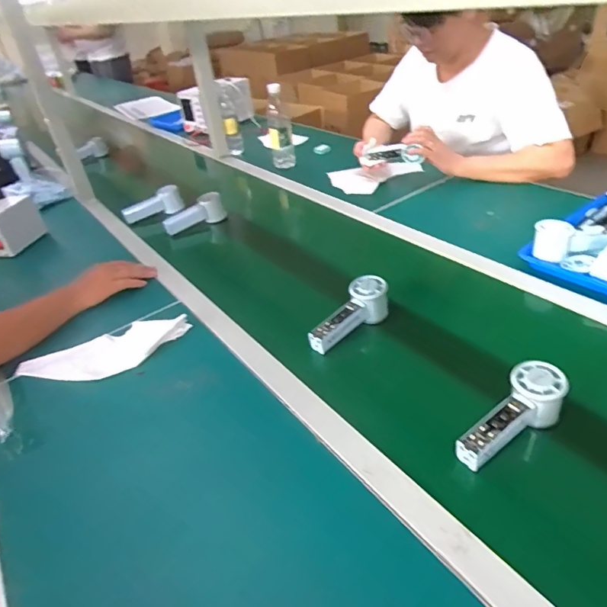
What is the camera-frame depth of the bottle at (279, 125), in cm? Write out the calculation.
Edge pixels: (272, 83), (286, 169)
Actual size parallel to the image plane ≈ 25.3 cm
Apparent size = √((286 − 272)² + (169 − 83)²) = 87 px
Focal length ≈ 470 px
Depth = focal length × actual size ÷ apparent size = 470 × 25.3 ÷ 87 = 136.7 cm
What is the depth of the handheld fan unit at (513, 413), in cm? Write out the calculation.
Edge pixels: (555, 365), (473, 472)
Actual size parallel to the image plane ≈ 15.6 cm
Apparent size = √((555 − 473)² + (472 − 365)²) = 135 px
Depth = focal length × actual size ÷ apparent size = 470 × 15.6 ÷ 135 = 54.3 cm
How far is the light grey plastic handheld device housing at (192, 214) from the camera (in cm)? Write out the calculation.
Edge pixels: (164, 227), (222, 203)
Actual size parallel to the image plane ≈ 15.1 cm
Apparent size = √((222 − 164)² + (227 − 203)²) = 63 px
Depth = focal length × actual size ÷ apparent size = 470 × 15.1 ÷ 63 = 112.7 cm
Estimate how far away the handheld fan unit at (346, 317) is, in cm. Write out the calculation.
Edge pixels: (384, 279), (321, 355)
Actual size parallel to the image plane ≈ 15.3 cm
Apparent size = √((384 − 321)² + (355 − 279)²) = 99 px
Depth = focal length × actual size ÷ apparent size = 470 × 15.3 ÷ 99 = 72.6 cm
